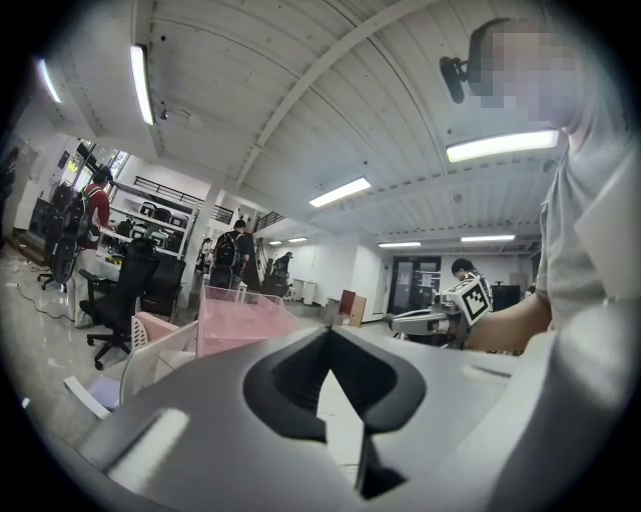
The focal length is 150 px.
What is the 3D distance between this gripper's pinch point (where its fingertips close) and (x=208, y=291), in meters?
0.55

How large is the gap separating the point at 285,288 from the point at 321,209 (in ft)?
6.93

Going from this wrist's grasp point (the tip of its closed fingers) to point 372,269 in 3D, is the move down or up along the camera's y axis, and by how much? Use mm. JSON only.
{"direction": "down", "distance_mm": 436}

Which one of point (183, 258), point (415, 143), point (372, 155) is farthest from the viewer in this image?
point (183, 258)

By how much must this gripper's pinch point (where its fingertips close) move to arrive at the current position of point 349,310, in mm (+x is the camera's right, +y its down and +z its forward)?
(680, 1452, 3721)

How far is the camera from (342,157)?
194.2 centimetres

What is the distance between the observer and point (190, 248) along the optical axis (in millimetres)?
2362

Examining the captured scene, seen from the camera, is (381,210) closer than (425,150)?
No

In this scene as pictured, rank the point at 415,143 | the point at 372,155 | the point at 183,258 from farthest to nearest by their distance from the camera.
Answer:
1. the point at 183,258
2. the point at 372,155
3. the point at 415,143

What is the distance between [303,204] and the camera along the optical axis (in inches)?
141.77

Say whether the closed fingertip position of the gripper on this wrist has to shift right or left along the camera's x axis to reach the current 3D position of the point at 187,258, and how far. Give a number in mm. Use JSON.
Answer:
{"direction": "left", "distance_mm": 2588}

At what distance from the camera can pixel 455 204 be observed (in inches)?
85.35

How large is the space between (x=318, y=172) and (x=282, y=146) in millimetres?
727

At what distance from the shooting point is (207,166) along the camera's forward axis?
8.032 ft

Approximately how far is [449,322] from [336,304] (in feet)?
12.65

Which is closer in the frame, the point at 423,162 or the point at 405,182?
the point at 423,162

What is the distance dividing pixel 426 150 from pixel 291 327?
7.418 feet

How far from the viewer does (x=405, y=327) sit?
23.4 cm

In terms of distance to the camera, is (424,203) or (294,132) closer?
(294,132)

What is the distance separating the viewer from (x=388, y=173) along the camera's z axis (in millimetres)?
2031

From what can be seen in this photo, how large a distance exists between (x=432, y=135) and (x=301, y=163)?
1.86m

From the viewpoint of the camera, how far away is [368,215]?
3.47 m

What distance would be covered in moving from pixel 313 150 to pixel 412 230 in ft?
10.39

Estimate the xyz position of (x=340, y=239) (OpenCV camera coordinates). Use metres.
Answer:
(0.527, -0.451, 4.653)

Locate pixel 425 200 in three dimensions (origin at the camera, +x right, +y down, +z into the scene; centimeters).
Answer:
(186.0, -97.8, 236.7)

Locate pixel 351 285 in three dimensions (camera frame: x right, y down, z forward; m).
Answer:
(0.766, 0.868, 4.045)

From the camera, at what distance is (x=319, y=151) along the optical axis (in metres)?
1.90
